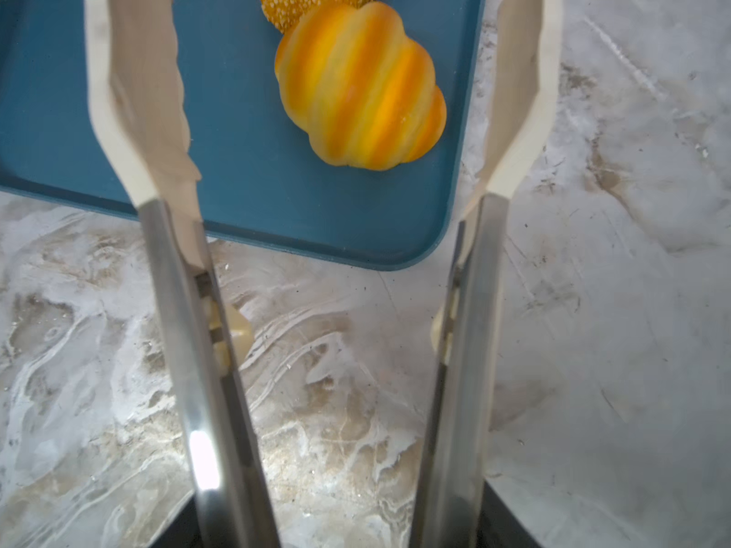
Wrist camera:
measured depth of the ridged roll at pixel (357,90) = 5.2 in
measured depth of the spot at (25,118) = 6.3 in
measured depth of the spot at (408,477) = 6.5 in
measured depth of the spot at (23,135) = 6.3 in
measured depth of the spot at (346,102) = 5.2 in
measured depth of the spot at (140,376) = 6.2 in
